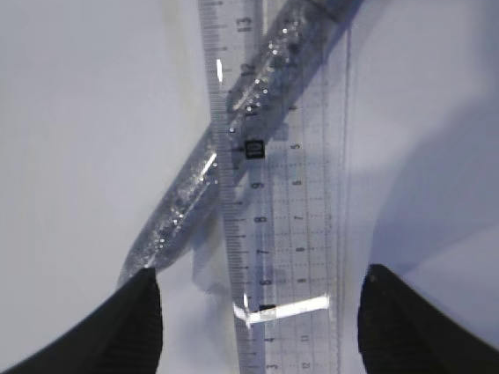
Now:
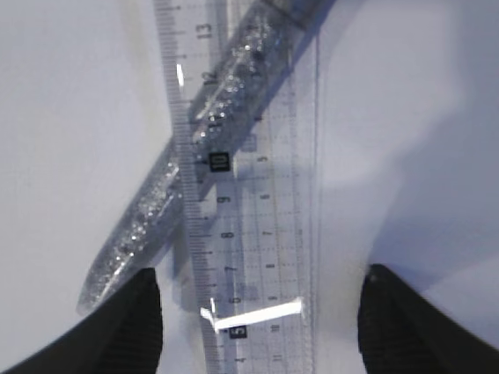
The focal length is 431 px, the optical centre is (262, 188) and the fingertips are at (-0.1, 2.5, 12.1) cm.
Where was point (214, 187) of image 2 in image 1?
[248, 173]
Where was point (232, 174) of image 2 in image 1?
[266, 161]
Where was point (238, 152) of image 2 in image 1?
[272, 140]
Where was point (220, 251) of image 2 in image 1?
[253, 234]
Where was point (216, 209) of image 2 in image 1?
[249, 194]
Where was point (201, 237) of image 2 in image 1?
[236, 221]
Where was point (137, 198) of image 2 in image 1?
[176, 184]
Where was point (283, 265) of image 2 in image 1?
[312, 249]
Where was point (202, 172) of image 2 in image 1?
[238, 159]
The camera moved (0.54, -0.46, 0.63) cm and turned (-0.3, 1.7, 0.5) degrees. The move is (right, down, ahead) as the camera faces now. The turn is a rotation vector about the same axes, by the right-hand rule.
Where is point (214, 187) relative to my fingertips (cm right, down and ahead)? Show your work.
Match in image 1: (248, 173)
Lens distortion: small
Corrected for the turn = (248, 173) rotated by (0.3, -1.7, -0.5) degrees = (235, 171)
Shift in x = 235 - 214 = 21 px
Pixels from centre = 235 - 262 = -27 px
Depth = (focal length * move right - pixels from centre * move ahead) / shift = (431 * 0.54 - (-27) * 0.63) / 21 = (232.74 - (-17.01)) / 21 = 249.75 / 21 = 11.9 cm
Right of the camera = (x - centre x) * depth / focal length = (214 - 262) * 11.9 / 431 = -1.3 cm
Down from the camera = (y - centre y) * depth / focal length = (187 - 188) * 11.9 / 431 = 0.0 cm
Offset = (right, down, depth) - fingertips = (-1.3, 0.0, 11.9) - (-0.1, 2.5, 12.1) = (-1.2, -2.5, -0.2) cm
If I closed now, would that point be between the fingertips? no
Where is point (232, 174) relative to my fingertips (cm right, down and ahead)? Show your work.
Match in image 1: (266, 161)
Lens distortion: small
Corrected for the turn = (266, 161) rotated by (0.3, -1.7, -0.5) degrees = (253, 159)
Shift in x = 253 - 232 = 21 px
Pixels from centre = 253 - 262 = -9 px
Depth = (focal length * move right - pixels from centre * move ahead) / shift = (431 * 0.54 - (-9) * 0.63) / 21 = (232.74 - (-5.67)) / 21 = 238.41 / 21 = 11.4 cm
Right of the camera = (x - centre x) * depth / focal length = (232 - 262) * 11.4 / 431 = -0.8 cm
Down from the camera = (y - centre y) * depth / focal length = (174 - 188) * 11.4 / 431 = -0.4 cm
Offset = (right, down, depth) - fingertips = (-0.8, -0.4, 11.4) - (-0.1, 2.5, 12.1) = (-0.7, -2.9, -0.7) cm
If I closed now, would that point be between the fingertips? no
